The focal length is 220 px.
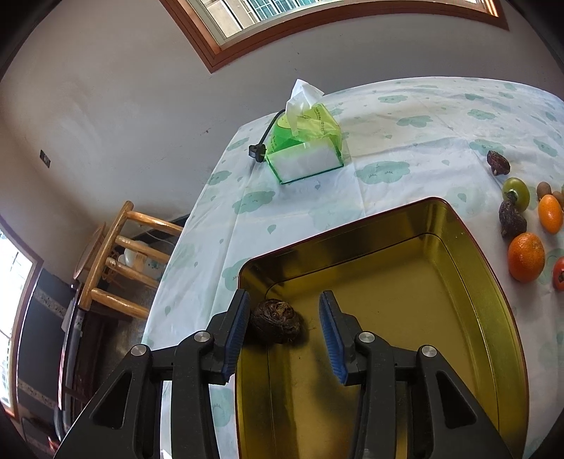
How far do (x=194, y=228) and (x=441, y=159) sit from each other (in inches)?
15.00

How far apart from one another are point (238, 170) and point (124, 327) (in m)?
1.70

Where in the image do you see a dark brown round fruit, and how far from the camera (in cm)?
[277,324], 15.1 cm

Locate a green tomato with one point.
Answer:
(516, 188)

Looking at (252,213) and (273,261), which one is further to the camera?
(252,213)

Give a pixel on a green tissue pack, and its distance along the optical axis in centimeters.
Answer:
(304,144), 25.7 centimeters

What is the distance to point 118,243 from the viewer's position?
547 mm

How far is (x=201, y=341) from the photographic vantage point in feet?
0.24

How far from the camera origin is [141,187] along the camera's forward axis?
125.8 centimetres

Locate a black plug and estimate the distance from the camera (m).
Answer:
(257, 152), 0.360 m

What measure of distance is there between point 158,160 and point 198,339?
1337 millimetres

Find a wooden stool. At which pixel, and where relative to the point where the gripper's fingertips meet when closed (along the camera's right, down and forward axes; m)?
[115, 264], offset (-0.499, 0.040, 0.369)

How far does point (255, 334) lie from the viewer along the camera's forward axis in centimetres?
15.5

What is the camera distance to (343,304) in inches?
6.68

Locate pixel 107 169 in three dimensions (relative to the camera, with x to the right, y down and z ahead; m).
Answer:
(-1.271, -0.505, 1.127)

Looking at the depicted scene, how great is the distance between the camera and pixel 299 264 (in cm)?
18.2

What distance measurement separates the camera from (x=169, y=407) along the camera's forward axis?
161 mm

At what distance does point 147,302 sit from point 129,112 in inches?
50.53

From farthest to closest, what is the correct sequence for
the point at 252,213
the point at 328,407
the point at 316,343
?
1. the point at 252,213
2. the point at 316,343
3. the point at 328,407

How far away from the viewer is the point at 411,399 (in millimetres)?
52

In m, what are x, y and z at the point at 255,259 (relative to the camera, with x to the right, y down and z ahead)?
(-0.023, 0.016, 0.173)

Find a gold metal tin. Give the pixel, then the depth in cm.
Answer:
[469, 247], 10.8 cm

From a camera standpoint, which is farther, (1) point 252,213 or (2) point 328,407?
(1) point 252,213
